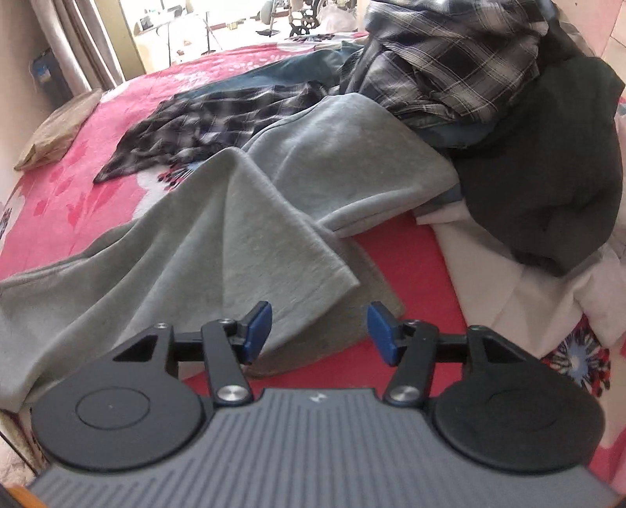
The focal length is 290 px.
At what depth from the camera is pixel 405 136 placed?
0.23 metres

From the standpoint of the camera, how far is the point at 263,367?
8.43 inches

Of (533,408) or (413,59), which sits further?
(413,59)

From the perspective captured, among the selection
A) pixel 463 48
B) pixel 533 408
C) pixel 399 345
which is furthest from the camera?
pixel 463 48

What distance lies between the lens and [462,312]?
23.0 cm

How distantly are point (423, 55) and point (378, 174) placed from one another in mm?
129

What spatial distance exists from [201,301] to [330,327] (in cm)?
11.3

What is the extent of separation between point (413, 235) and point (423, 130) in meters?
0.10

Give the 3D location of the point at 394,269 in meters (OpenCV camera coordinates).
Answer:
(0.069, 0.008, 0.261)

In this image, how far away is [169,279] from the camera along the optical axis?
9.24 inches

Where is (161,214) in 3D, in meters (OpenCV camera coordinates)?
(-0.158, -0.047, 0.258)

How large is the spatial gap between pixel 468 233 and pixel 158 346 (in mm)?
277

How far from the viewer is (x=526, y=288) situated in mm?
226

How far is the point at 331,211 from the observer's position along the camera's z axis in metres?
0.25

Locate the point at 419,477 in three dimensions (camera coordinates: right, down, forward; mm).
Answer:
(16, 36, 36)

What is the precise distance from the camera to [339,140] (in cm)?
25.2

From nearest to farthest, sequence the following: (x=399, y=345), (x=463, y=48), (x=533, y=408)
(x=533, y=408)
(x=399, y=345)
(x=463, y=48)

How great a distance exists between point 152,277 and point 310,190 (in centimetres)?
17.1

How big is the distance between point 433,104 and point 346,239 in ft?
0.48

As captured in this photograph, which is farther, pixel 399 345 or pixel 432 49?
pixel 432 49

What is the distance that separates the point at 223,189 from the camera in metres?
0.26

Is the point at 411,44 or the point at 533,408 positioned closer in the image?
the point at 533,408

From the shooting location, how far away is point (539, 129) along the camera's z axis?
0.18 meters
